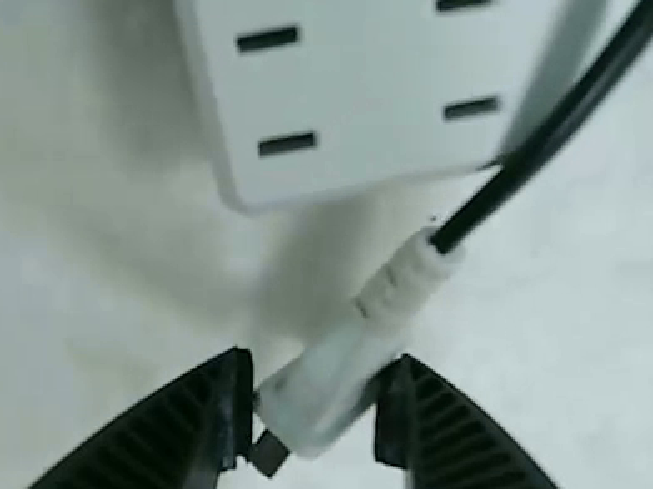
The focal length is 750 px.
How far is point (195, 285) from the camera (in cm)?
12.8
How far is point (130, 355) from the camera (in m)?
0.135
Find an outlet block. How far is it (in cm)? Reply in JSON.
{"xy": [395, 44], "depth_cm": 8.8}
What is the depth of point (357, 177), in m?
0.097
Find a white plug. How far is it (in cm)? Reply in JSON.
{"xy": [340, 365], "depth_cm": 12.1}
